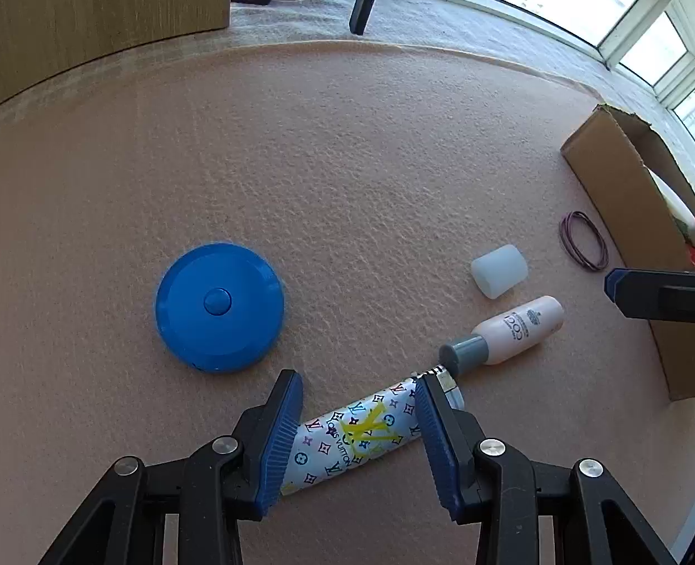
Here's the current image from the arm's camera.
Question: I'd like the distance from the camera to the spot at <439, 104>. Measure in centimeters.
Answer: 24.2

Question: Would you say the spot at <476, 299> or the spot at <231, 487> is farther from the camera?
Answer: spot at <476, 299>

Question: What depth does the camera see the spot at <381, 220> at in centimeters?
Answer: 18.0

Question: Using depth, how far is the spot at <439, 104> from the spot at <206, 38> in centimeters?
Answer: 20.9

Question: distance from camera to the spot at <179, 271> in centimeters?
Answer: 13.0

Question: In this photo, does the spot at <206, 38> lie less than 10 cm from the point the shot was taken from? Yes or no?
Answer: no

